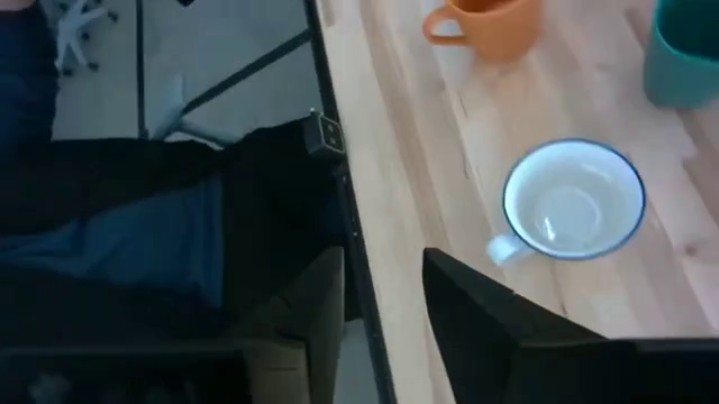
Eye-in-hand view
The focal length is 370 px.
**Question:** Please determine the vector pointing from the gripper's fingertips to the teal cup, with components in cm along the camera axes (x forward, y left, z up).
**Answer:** (14.7, -21.4, 11.1)

